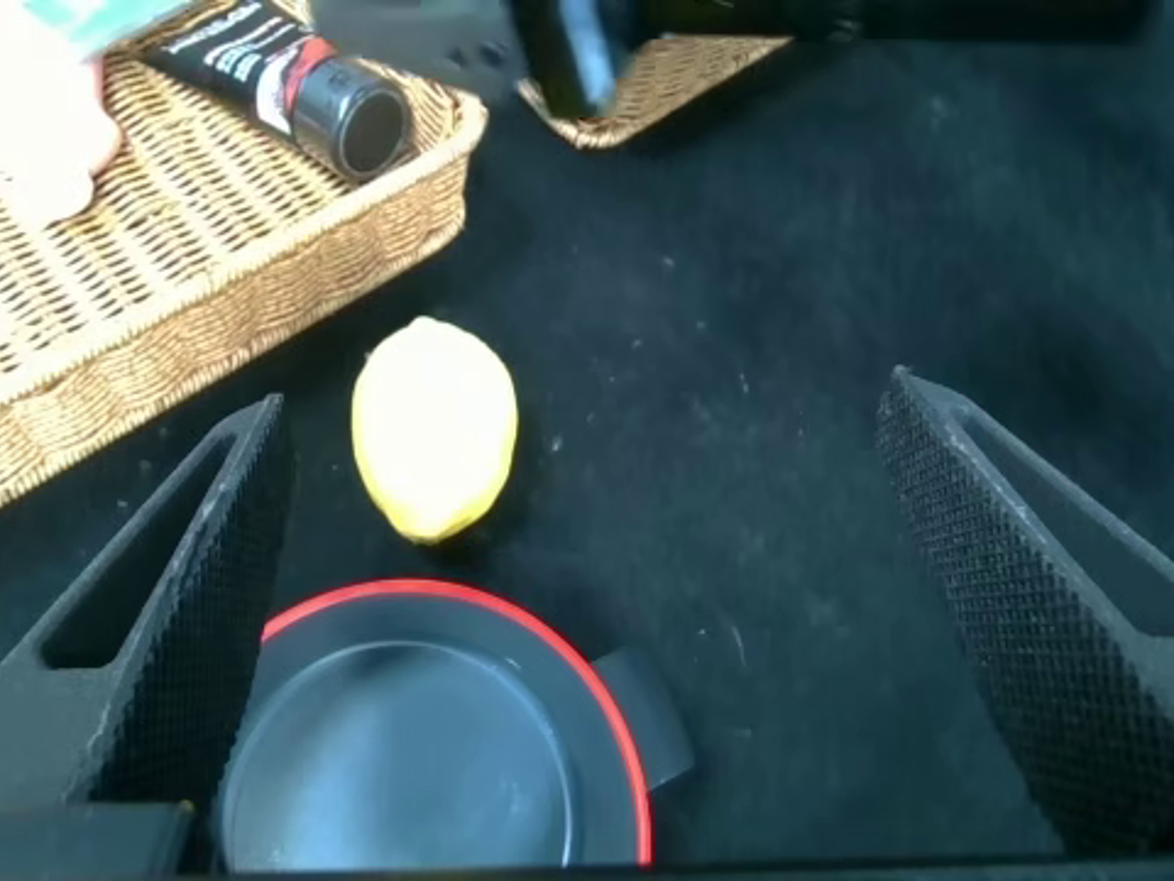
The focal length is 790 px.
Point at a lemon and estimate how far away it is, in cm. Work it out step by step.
Pixel: (431, 390)
Edge pixels: (435, 321), (435, 539)
Apparent span = 539 − 321 = 218 px
True span ≈ 8.2 cm
Distance = focal length × true span ÷ apparent span = 790 × 8.2 ÷ 218 = 29.7 cm
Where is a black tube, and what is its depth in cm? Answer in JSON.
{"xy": [248, 52], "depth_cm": 35.6}
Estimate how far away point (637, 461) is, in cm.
35.4
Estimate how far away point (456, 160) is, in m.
0.32
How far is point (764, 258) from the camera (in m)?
0.41
